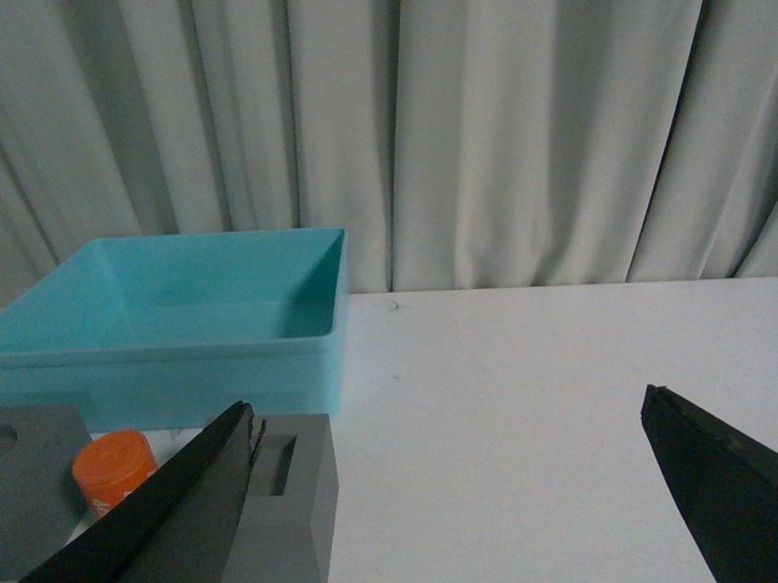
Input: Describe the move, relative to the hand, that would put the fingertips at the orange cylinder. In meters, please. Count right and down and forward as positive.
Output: [-0.188, 0.184, 0.143]
